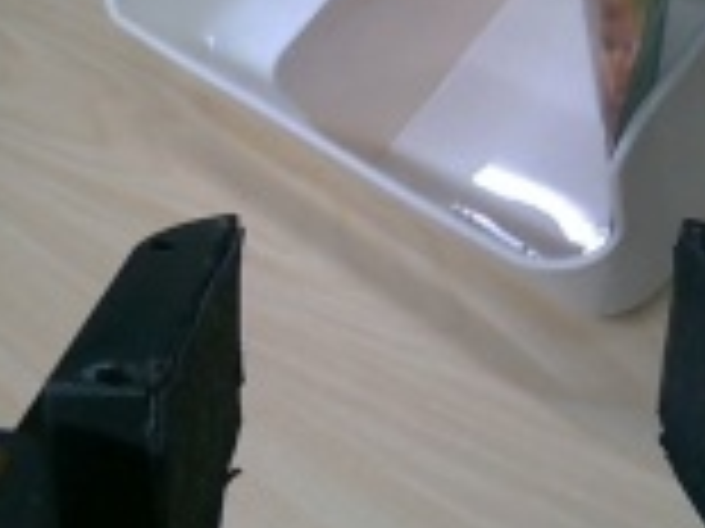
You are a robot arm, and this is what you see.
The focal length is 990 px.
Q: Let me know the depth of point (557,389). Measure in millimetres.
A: Somewhere near 273 mm.
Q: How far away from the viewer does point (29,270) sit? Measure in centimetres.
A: Estimated at 38.2 cm.
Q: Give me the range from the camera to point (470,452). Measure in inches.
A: I'd say 10.9 in.
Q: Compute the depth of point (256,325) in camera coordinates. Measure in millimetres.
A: About 326 mm from the camera.
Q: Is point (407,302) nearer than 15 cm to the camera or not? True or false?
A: false
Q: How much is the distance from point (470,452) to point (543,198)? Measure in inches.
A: Around 3.2 in, point to point.
